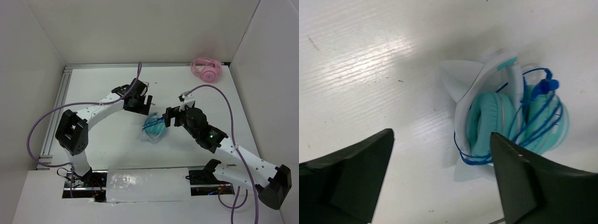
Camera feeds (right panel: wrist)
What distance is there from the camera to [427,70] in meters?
0.227

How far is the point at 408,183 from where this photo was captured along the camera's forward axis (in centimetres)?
28.6

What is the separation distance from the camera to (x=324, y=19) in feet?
0.633

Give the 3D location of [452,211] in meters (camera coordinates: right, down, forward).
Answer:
(0.007, 0.173, 0.321)

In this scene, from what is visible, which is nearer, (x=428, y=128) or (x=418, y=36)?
(x=418, y=36)

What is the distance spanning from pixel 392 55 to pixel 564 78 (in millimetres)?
234

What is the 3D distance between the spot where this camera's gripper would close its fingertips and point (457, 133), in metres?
0.066

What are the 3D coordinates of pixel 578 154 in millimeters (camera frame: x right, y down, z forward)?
(223, 70, 312)

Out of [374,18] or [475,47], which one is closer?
[374,18]

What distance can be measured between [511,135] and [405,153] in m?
0.153

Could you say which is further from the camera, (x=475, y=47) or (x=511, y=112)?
(x=475, y=47)

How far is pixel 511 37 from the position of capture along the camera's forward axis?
0.742 feet

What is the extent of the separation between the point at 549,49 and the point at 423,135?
8.04 inches

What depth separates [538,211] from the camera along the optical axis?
0.234 ft

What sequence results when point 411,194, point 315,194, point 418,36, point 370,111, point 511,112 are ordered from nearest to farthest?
point 315,194, point 511,112, point 418,36, point 370,111, point 411,194

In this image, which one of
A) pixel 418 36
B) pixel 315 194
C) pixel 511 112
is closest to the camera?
pixel 315 194

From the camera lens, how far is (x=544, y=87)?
0.624 ft

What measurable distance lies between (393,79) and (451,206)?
233 millimetres

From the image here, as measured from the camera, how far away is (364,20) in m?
0.198

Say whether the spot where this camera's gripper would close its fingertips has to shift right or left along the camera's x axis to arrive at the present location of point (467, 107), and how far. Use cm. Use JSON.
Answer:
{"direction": "right", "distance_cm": 2.7}

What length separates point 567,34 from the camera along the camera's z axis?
0.234m

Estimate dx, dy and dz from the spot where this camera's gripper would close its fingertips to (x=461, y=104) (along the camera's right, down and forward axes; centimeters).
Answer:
(2.0, -2.7, 5.2)

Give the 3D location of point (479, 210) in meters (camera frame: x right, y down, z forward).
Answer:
(0.055, 0.176, 0.329)

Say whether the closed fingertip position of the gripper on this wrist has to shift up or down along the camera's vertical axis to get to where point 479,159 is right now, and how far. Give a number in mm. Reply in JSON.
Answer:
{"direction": "down", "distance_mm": 34}

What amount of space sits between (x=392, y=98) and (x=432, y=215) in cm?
21.9

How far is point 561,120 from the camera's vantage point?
0.194 meters

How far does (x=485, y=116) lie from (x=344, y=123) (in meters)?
0.181
